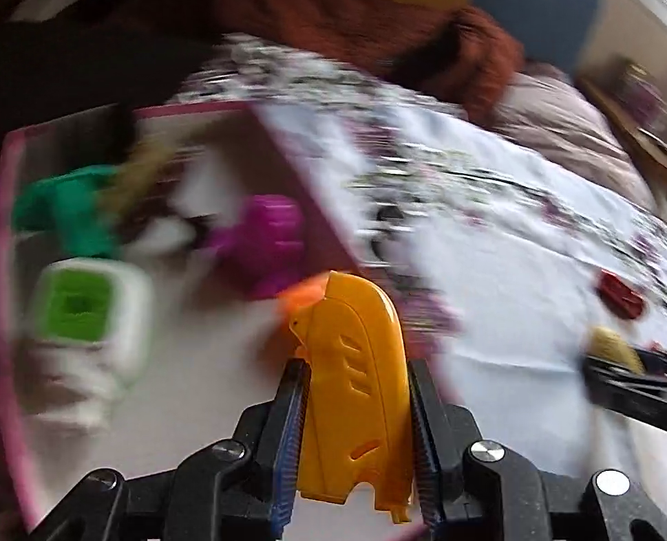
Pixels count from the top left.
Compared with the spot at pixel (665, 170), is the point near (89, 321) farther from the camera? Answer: no
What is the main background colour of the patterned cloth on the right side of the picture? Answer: The main background colour of the cloth is white.
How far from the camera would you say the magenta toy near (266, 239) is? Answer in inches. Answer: approx. 8.6 inches
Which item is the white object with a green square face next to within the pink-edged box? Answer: It is next to a teal-green object, which lies just beyond it in the box.
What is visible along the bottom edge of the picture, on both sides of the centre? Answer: It is a black two-jawed gripper.
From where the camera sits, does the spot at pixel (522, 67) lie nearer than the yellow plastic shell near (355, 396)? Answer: no
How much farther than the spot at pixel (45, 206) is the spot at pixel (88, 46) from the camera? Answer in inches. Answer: approx. 6.7 inches
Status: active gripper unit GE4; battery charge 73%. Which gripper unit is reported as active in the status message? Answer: The active gripper unit is reported as GE4.
